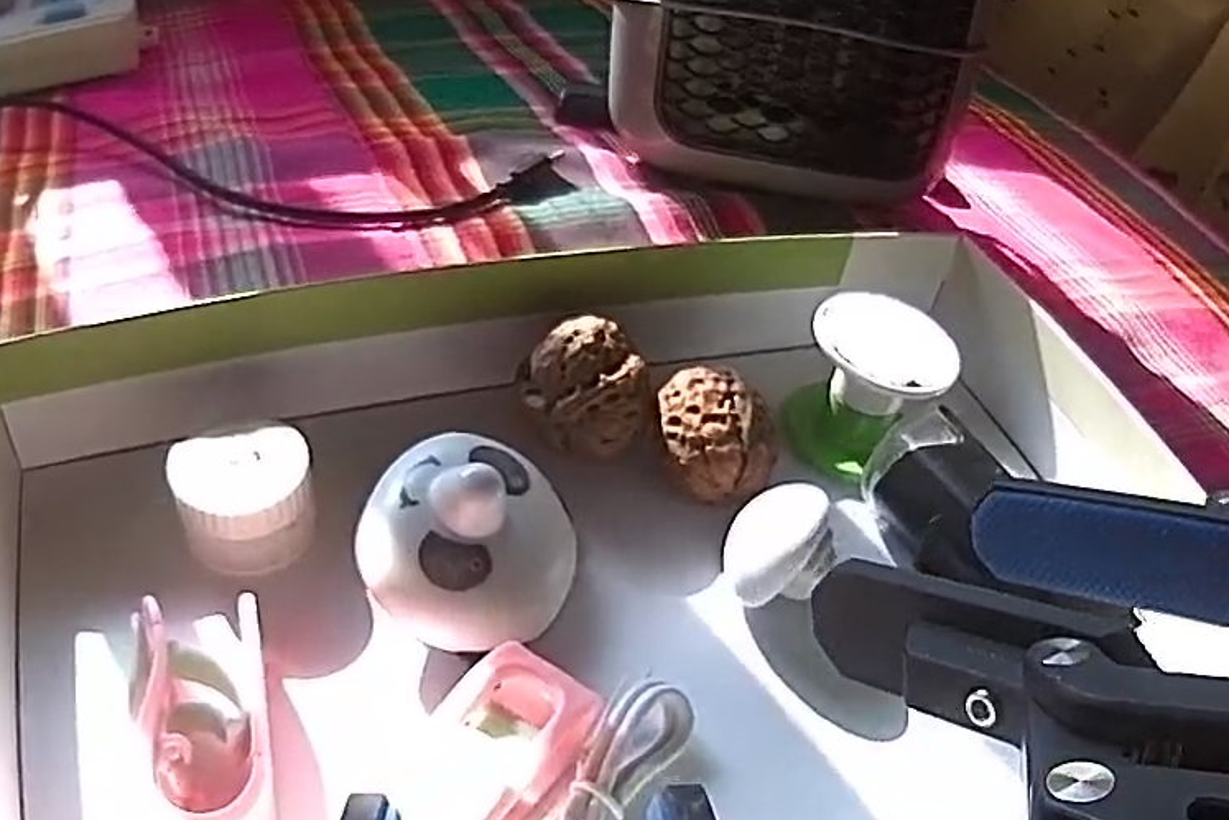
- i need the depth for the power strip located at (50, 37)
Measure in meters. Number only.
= 0.331
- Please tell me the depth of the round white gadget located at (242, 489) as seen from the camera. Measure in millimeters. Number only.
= 182
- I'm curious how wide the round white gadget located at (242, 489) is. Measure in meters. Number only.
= 0.025
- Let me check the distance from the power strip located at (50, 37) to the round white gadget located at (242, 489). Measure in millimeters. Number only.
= 279
